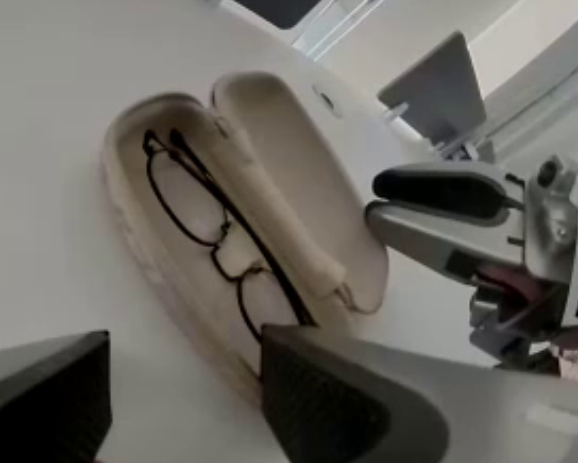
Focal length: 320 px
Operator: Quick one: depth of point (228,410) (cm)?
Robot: Approximately 13.0 centimetres
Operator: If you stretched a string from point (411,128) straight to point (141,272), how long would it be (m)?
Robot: Approximately 0.997 metres
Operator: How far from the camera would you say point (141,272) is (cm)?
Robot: Approximately 12.2 centimetres
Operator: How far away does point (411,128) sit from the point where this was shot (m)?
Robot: Approximately 0.960 metres
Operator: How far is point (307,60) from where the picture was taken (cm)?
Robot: Approximately 49.7 centimetres
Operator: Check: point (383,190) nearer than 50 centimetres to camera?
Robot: Yes
